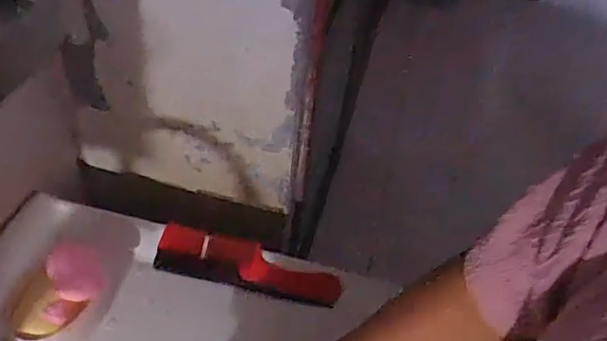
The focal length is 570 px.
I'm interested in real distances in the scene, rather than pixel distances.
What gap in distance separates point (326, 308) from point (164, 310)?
0.178 meters

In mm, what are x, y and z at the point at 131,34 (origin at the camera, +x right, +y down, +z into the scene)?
(-182, -144, 604)

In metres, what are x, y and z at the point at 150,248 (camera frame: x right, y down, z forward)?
(-0.180, 0.092, 0.673)

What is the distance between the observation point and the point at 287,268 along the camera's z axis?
25.68 inches

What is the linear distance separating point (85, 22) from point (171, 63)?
0.097 meters

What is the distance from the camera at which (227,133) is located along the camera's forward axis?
666 mm

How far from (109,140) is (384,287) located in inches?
15.20

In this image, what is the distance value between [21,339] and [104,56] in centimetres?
30.5

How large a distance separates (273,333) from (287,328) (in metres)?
0.016

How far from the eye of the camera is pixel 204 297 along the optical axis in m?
0.644

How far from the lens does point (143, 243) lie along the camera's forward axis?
0.678 meters

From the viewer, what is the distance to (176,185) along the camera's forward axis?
2.487 ft

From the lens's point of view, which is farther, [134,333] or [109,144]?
[109,144]

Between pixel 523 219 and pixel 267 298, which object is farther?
pixel 267 298

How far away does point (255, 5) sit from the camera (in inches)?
21.60

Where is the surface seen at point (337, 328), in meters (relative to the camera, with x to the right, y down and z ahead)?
(0.037, 0.171, 0.622)

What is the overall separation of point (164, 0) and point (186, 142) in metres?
0.186

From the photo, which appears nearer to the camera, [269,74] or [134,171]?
[269,74]

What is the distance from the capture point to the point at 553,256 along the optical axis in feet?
1.162

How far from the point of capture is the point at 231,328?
24.52 inches

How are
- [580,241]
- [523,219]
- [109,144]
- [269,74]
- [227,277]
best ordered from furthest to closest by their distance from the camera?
[109,144], [227,277], [269,74], [523,219], [580,241]

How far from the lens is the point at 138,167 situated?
0.752 meters

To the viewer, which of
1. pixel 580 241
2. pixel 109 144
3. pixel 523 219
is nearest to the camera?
pixel 580 241
